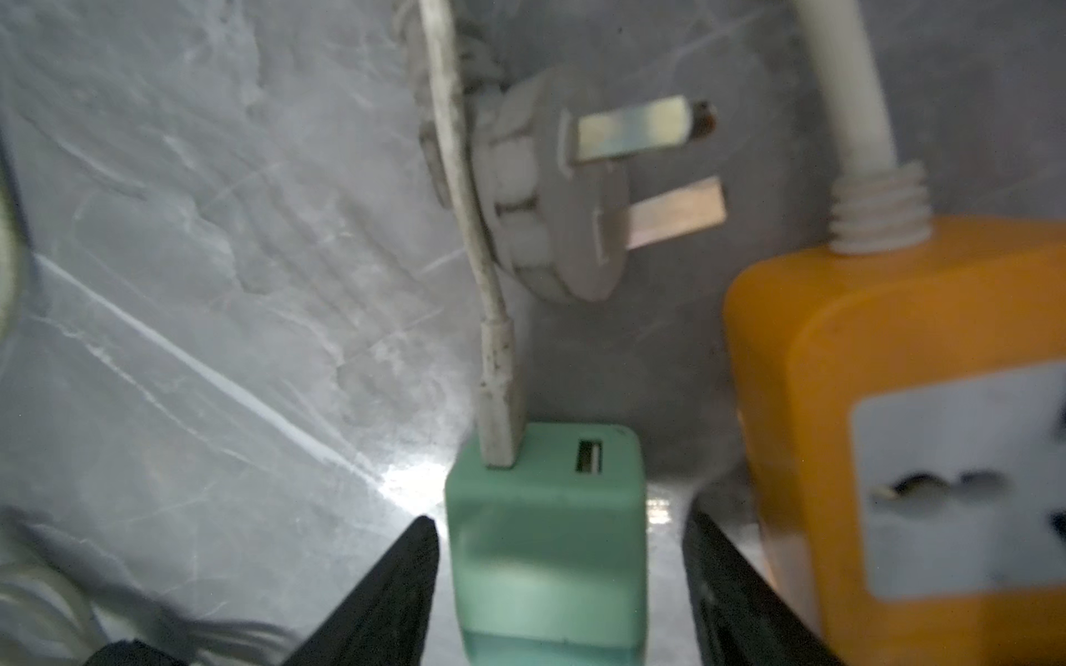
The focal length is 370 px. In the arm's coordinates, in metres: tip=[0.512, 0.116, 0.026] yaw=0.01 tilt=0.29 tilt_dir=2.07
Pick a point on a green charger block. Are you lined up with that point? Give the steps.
Green charger block: pixel (546, 521)
Where the gripper would land: (552, 536)
Error right in the picture ≈ 0.002 m
Error up in the picture ≈ 0.021 m
Picture right, in the arm's axes = (cos(yaw), sin(yaw)) = (cos(0.01), sin(0.01)) = (1.000, 0.010)
Picture up, in the arm's axes = (-sin(yaw), cos(yaw)) = (-0.010, 1.000)
Move = error right * picture right + error up * picture up = 0.002 * (1.000, 0.010) + 0.021 * (-0.010, 1.000) = (0.002, 0.021) m
New position = tip + move = (0.512, 0.116) + (0.002, 0.021) = (0.514, 0.137) m
Length of the move = sqrt(0.002^2 + 0.021^2) = 0.021 m
Lined up (within 0.02 m)? 0.021 >= 0.02, so no
